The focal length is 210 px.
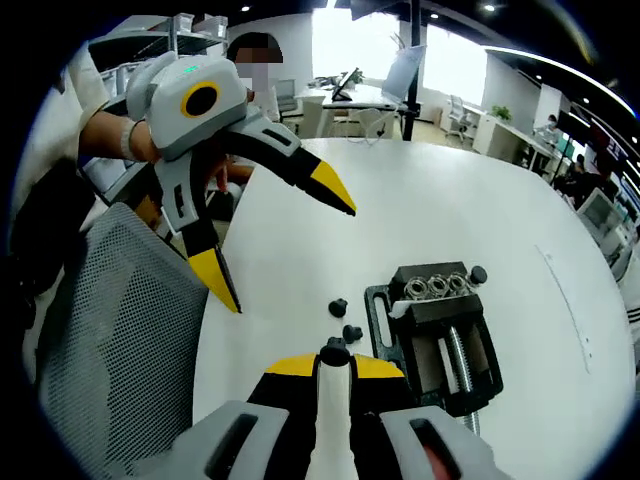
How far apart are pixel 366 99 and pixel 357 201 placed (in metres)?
0.510

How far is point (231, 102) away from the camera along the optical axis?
4.38 inches

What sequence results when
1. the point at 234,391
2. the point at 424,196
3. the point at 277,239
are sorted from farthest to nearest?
the point at 424,196, the point at 277,239, the point at 234,391

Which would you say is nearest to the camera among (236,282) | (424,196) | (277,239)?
(236,282)

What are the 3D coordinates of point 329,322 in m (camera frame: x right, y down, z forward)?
(0.000, 0.069, 0.203)

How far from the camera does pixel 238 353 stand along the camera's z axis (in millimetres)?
178

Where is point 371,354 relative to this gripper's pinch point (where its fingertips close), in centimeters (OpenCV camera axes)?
(3.5, 3.3, 5.4)

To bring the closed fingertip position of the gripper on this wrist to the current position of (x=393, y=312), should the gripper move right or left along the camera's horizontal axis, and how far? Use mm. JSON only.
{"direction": "right", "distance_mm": 52}

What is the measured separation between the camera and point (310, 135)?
2315 mm

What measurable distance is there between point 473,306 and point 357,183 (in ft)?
0.958

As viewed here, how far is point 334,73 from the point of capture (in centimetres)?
258.1

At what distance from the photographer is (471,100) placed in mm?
2557

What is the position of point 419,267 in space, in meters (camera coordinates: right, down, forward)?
(0.088, 0.014, 0.195)

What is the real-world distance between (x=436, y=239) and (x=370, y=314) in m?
0.158

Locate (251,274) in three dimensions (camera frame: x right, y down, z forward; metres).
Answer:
(-0.094, 0.026, 0.241)

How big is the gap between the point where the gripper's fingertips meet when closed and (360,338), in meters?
0.071

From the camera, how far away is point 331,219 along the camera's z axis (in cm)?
30.6

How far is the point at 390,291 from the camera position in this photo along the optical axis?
0.696 ft

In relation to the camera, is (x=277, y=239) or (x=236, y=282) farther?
(x=277, y=239)

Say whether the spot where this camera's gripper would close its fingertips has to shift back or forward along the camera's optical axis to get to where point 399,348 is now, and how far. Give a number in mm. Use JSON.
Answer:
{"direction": "forward", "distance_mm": 51}

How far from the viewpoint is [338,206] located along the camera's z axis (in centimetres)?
16.8

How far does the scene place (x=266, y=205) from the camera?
332mm

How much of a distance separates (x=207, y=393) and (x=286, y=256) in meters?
0.185

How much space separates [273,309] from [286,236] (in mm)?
109

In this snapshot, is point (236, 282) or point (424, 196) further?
point (424, 196)

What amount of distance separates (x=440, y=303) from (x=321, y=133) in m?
1.869

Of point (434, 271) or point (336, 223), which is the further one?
point (336, 223)
